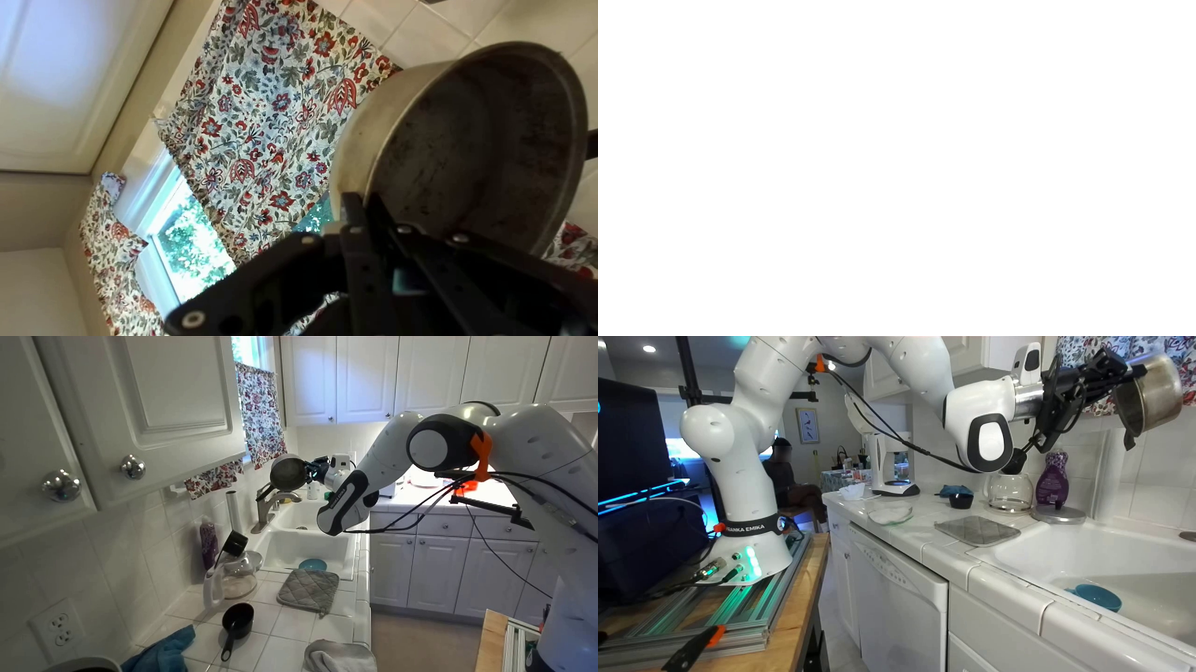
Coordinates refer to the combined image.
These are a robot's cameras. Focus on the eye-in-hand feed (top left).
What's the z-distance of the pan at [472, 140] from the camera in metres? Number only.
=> 0.230
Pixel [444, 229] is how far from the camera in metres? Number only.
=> 0.245
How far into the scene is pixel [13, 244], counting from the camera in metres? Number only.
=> 1.280
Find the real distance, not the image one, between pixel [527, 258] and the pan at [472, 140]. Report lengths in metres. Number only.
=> 0.139
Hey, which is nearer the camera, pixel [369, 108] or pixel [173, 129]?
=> pixel [369, 108]
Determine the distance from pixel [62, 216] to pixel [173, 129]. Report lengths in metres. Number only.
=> 0.804
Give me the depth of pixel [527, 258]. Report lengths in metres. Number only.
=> 0.107
